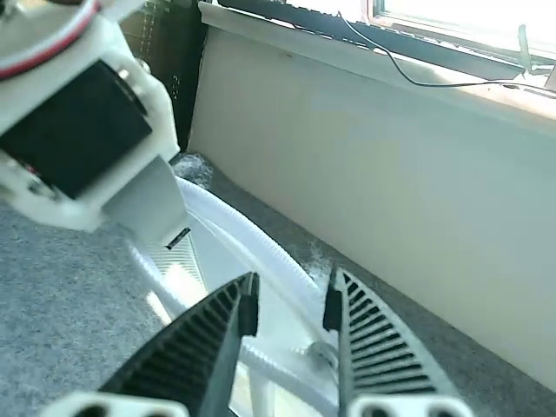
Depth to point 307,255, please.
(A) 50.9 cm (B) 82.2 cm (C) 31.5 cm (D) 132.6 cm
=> A
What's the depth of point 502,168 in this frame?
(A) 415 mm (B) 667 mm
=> A
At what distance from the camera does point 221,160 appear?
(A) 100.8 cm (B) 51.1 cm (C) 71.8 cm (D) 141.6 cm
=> C
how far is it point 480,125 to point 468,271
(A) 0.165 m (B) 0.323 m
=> A
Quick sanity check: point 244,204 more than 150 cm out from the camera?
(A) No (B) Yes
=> A
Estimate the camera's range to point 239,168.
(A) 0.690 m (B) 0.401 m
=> A
